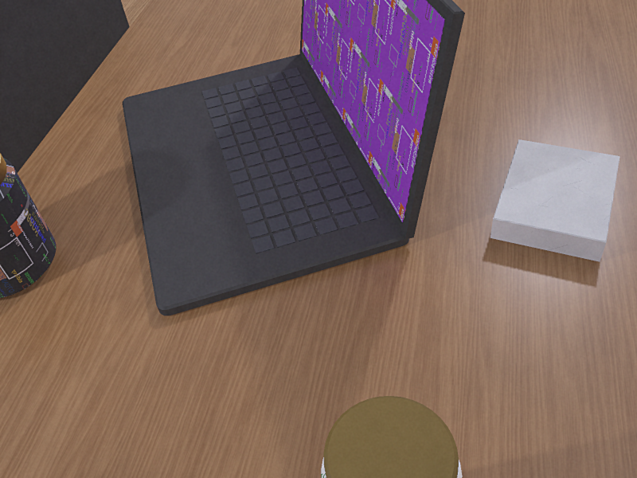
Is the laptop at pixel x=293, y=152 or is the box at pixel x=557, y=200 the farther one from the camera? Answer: The laptop, it's more distant.
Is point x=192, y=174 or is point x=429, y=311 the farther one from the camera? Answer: Point x=192, y=174, it's more distant.
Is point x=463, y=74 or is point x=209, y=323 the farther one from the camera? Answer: Point x=463, y=74, it's more distant.
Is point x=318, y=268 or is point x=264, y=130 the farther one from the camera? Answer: Point x=264, y=130, it's more distant.
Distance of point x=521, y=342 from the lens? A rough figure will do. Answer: 476 mm.
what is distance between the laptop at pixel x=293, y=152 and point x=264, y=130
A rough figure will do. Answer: Close to 50 mm.
